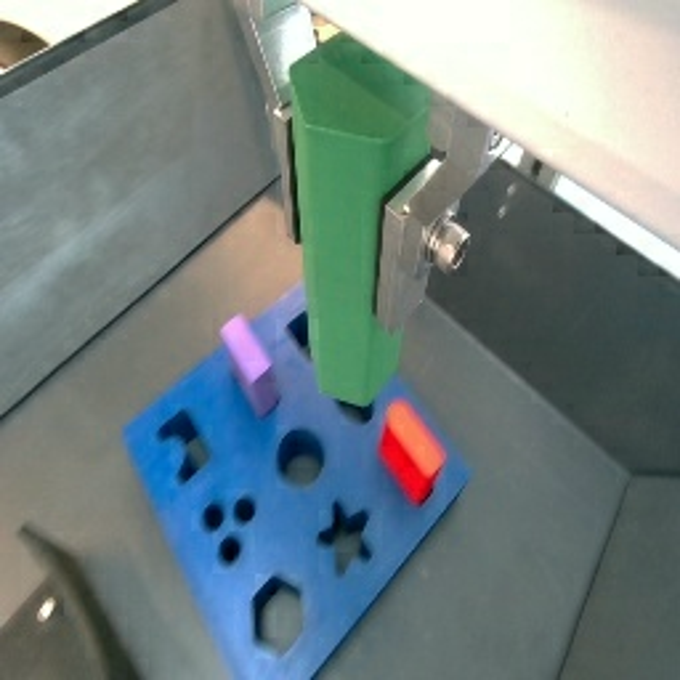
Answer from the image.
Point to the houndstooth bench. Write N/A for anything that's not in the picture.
N/A
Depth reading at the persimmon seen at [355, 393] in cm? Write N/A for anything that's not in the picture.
N/A
